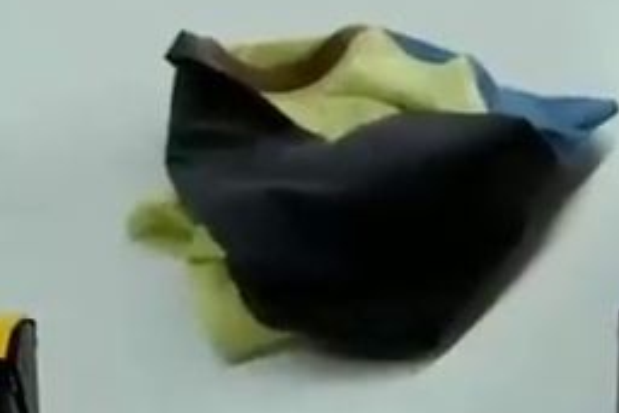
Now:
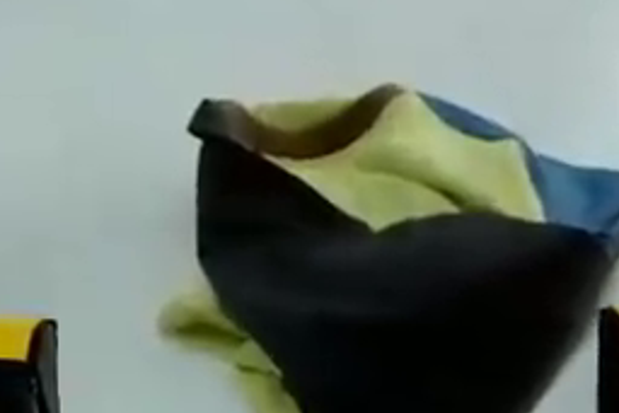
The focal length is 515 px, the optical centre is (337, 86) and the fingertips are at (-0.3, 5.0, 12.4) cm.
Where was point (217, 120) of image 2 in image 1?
[192, 48]
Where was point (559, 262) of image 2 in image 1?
[502, 150]
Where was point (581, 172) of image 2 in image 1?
[545, 99]
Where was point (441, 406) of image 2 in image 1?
[388, 300]
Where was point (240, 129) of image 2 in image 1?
[213, 56]
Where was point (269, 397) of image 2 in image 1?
[214, 284]
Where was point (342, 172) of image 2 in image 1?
[311, 103]
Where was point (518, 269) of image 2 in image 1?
[459, 156]
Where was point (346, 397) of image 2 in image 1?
[293, 290]
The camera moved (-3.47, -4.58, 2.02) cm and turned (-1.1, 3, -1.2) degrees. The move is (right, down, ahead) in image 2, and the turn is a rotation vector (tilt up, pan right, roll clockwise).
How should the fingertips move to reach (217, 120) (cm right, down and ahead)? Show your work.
In image 1: (192, 48)
Lens distortion: small
Without the rotation = (192, 48) rotated by (1.1, -3, 1.2) degrees = (163, 34)
Parallax in y = 34 - 120 = -86 px
Pixels from centre = 34 - 86 = -52 px
Depth = (focal length * move down - pixels from centre * move ahead) / parallax = (515 * (-4.58) - (-52) * 2.02) / (-86) = (-2358.7 - (-105.04)) / (-86) = -2253.66 / (-86) = 26.2 cm
Right of the camera: about -6.3 cm
Down from the camera: about 1.8 cm
From the fingertips = (right, down, depth) - fingertips = (-6.3, 1.8, 26.2) - (-0.3, 5.0, 12.4) = (-6.0, -3.2, 13.8) cm
If I closed now, would that point be between the fingertips? no
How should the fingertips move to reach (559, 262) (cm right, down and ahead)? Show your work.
In image 1: (502, 150)
Lens distortion: too large to triangulate
Estimated depth: about 17.9 cm
Right of the camera: about 8.7 cm
Down from the camera: about 6.9 cm
From the fingertips = (right, down, depth) - fingertips = (8.7, 6.9, 17.9) - (-0.3, 5.0, 12.4) = (9.0, 1.9, 5.5) cm
If I closed now, would that point be between the fingertips? no
